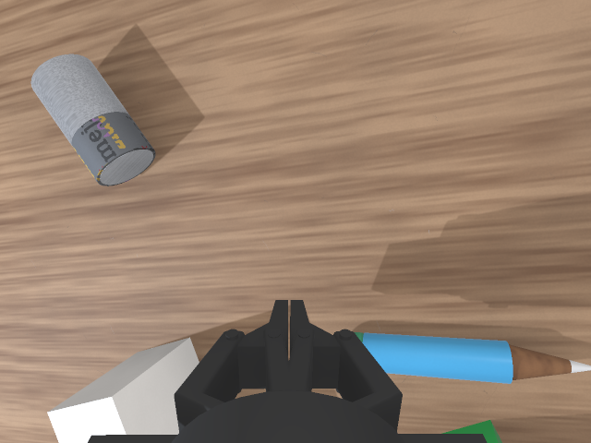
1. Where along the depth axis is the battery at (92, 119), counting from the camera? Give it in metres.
0.185 metres
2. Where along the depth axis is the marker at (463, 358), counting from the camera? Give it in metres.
0.163 metres
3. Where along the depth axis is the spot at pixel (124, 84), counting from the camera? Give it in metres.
0.213 metres
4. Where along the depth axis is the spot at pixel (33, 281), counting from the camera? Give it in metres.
0.250 metres
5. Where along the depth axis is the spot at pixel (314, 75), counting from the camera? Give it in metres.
0.183 metres
